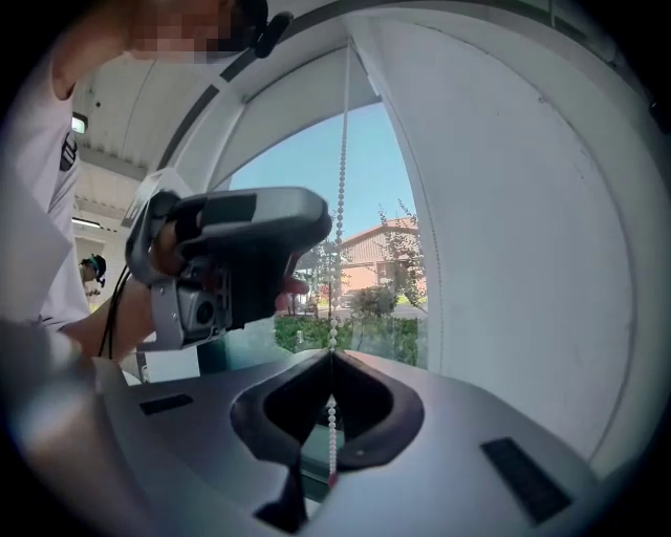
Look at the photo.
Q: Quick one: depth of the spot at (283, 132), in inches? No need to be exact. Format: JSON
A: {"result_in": 15}
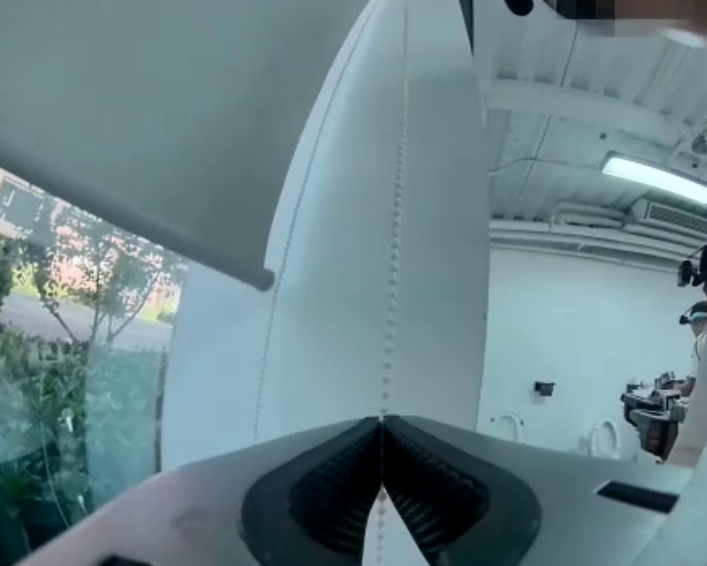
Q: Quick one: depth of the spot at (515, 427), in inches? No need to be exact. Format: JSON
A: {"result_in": 66}
